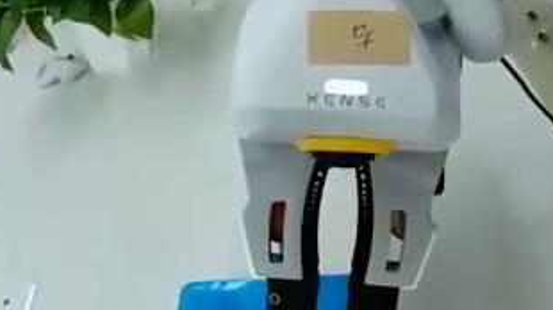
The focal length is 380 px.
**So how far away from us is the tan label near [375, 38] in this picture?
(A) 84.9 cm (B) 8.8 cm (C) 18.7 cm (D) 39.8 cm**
B

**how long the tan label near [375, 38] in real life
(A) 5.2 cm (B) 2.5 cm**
B

